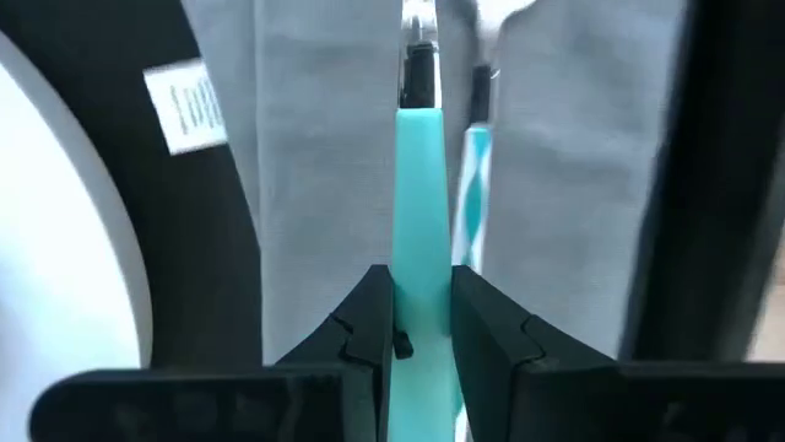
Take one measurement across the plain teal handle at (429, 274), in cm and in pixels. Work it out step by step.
Actual size: about 1.4 cm
Edges: (392, 274), (450, 275)
Size in the image = sqrt((450 - 392)^2 + (275 - 274)^2) = 58 px
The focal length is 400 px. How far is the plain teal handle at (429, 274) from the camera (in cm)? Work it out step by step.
Distance from the camera = focal length * actual size / size in the image = 400 * 1.4 / 58 = 9.7 cm
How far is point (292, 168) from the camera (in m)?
0.14
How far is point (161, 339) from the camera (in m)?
0.16
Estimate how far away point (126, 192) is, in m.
0.14
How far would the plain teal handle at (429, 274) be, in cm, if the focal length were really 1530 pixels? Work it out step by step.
Distance from the camera = focal length * actual size / size in the image = 1530 * 1.4 / 58 = 36.9 cm
